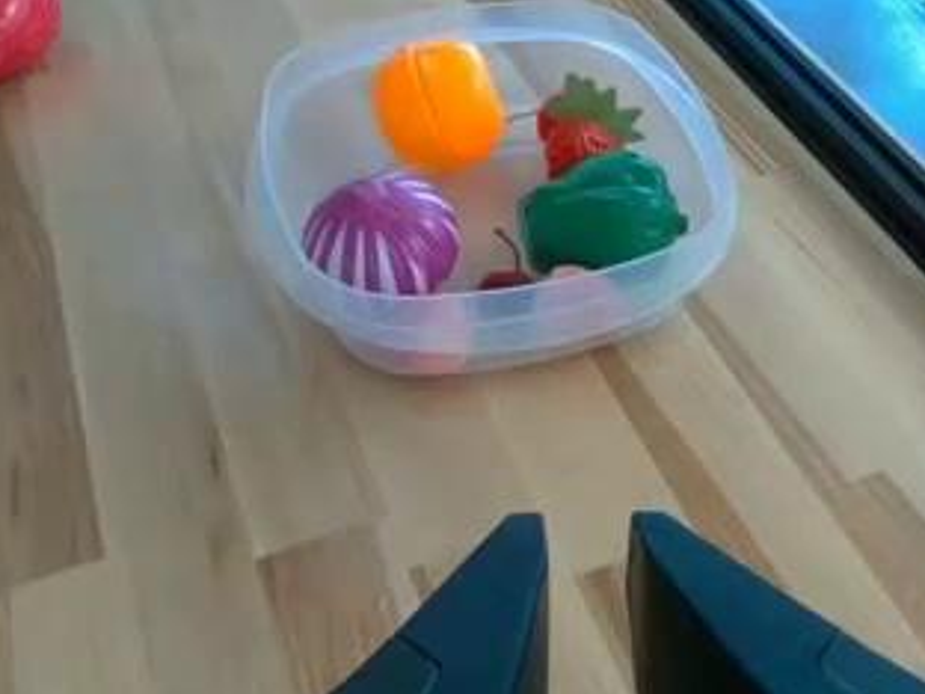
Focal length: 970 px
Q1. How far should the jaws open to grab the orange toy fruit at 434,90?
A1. Approx. 48 mm

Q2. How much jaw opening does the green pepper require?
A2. Approx. 55 mm

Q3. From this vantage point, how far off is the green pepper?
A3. Approx. 343 mm

